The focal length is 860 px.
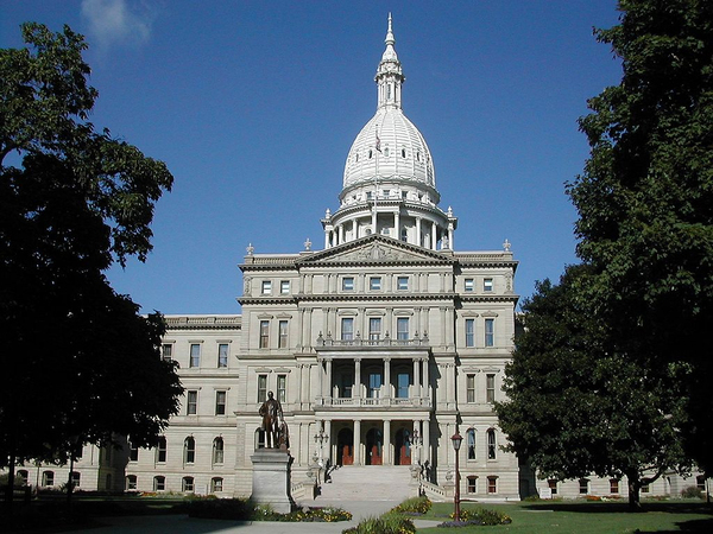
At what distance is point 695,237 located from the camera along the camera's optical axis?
2008 centimetres

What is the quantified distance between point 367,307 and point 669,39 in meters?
54.4

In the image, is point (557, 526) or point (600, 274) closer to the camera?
point (600, 274)

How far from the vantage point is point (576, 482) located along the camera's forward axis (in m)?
72.8

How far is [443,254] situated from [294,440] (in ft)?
68.8

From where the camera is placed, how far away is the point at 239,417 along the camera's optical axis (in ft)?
250

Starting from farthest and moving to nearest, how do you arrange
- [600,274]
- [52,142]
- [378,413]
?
[378,413], [52,142], [600,274]

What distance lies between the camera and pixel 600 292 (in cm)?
2312

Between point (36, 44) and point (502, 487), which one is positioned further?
point (502, 487)

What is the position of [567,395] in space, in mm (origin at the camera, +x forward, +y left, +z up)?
(46750, -11511, -7036)

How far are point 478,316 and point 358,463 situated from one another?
669 inches

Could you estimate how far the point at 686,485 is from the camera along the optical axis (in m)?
71.9

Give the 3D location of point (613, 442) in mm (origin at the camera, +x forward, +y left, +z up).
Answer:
(44719, -13430, -9150)

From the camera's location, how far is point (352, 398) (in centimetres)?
7162

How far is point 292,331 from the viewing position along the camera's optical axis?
3046 inches

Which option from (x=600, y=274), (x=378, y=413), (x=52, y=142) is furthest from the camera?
(x=378, y=413)

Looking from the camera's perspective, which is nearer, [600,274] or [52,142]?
[600,274]

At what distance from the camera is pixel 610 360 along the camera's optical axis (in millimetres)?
45781

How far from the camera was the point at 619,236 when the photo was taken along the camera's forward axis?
2317 cm

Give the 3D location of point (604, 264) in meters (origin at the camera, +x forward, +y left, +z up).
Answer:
(24.06, -6.96, 0.08)

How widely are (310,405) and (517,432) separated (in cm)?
2877

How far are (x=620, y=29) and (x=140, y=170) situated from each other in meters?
18.3

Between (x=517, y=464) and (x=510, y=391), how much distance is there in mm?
23359
